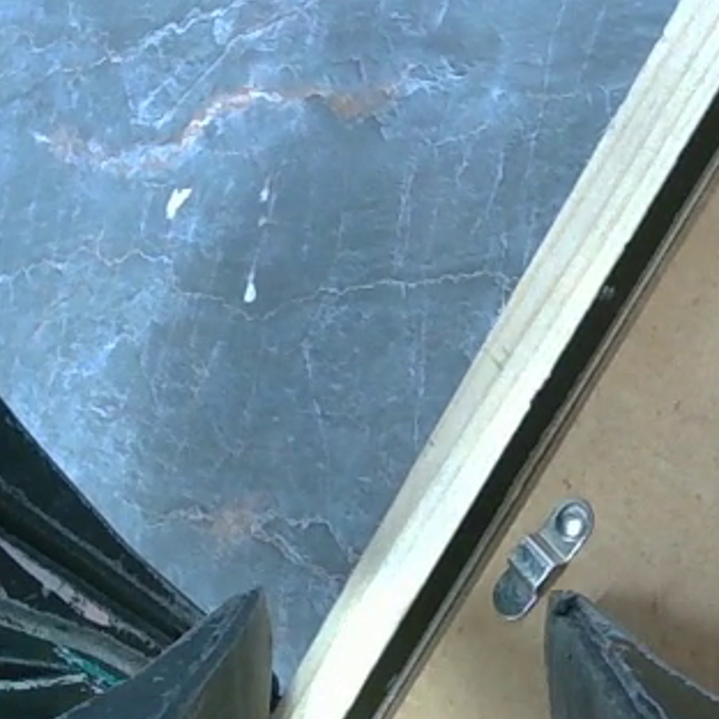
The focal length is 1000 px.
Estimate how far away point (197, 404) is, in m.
0.249
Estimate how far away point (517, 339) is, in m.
0.159
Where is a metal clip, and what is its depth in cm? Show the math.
Location: (547, 549)
Edges: (498, 609), (584, 504)
Apparent size = sqrt((584 - 498)^2 + (609 - 504)^2) = 136 px
Physical size: about 2.3 cm
Depth = focal length * physical size / apparent size = 1000 * 2.3 / 136 = 16.9 cm
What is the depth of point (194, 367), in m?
0.251
